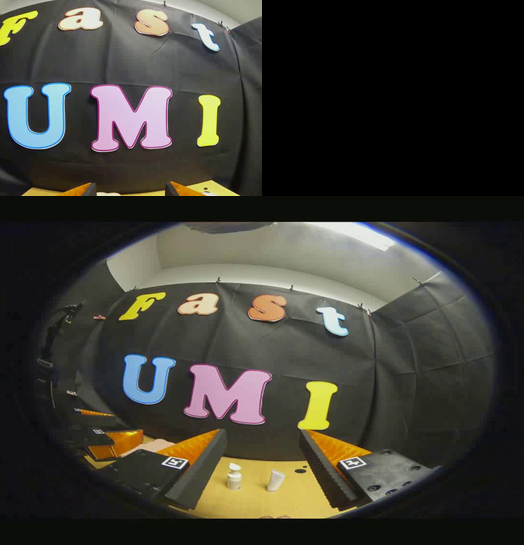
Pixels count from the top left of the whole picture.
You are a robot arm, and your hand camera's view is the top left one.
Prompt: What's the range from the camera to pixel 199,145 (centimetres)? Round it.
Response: 65 cm

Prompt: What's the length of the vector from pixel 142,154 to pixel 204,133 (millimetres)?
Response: 348 mm

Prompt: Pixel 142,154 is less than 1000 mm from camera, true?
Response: yep

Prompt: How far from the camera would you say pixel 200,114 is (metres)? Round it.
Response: 0.67 m

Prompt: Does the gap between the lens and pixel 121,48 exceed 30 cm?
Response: yep

